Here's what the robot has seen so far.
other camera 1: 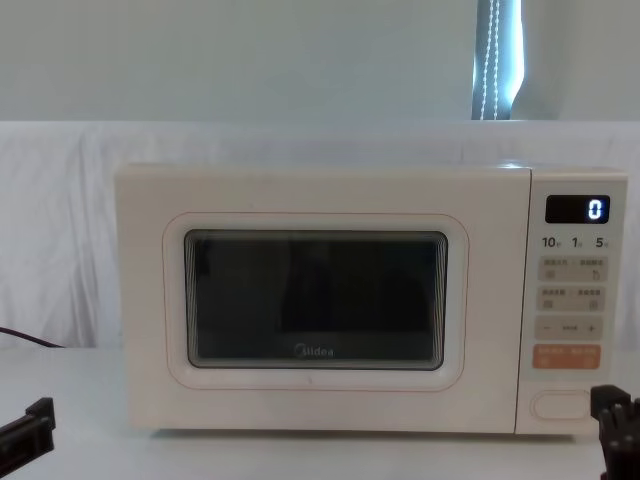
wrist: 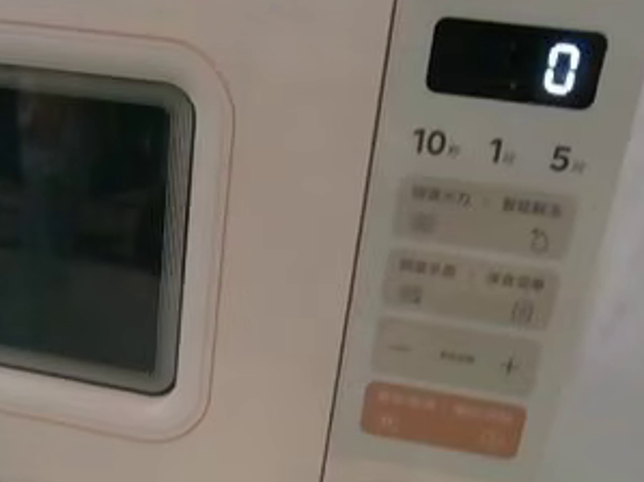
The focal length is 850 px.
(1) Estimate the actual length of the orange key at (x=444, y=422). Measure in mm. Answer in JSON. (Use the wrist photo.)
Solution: {"estimate_mm": 57}
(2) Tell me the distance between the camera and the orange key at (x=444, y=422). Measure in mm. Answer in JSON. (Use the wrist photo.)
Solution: {"estimate_mm": 314}
